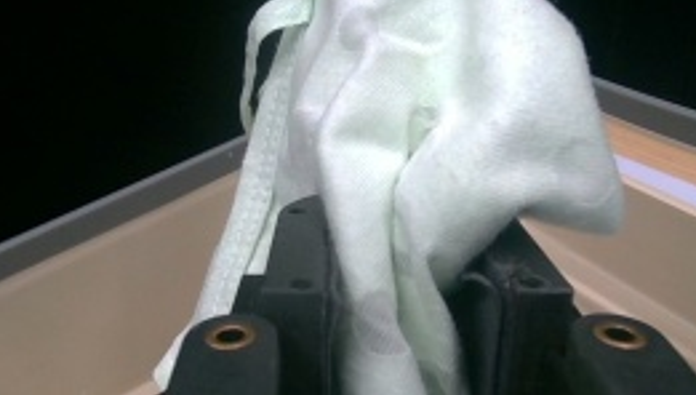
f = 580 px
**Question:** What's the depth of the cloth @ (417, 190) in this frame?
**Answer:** about 83 mm

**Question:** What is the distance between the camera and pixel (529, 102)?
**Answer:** about 81 mm

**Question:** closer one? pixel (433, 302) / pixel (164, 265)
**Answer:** pixel (433, 302)

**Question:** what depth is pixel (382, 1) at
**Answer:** about 95 mm

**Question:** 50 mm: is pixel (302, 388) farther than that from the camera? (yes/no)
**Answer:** yes

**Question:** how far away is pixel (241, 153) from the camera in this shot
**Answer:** about 233 mm

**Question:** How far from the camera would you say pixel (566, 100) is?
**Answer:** about 81 mm

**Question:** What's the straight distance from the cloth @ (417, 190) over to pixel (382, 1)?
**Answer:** about 33 mm

